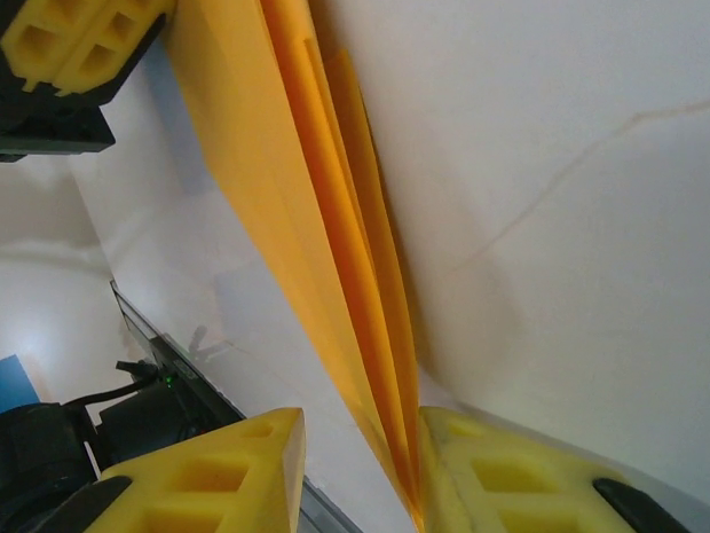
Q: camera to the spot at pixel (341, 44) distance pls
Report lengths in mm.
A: 85 mm
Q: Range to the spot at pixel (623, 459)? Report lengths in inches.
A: 2.7 in
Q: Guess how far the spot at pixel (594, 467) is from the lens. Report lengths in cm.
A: 6.6 cm
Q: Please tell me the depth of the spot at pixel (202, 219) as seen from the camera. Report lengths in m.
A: 0.192 m
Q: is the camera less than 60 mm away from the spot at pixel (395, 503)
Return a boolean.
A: false
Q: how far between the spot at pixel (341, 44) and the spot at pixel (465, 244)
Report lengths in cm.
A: 4.4 cm
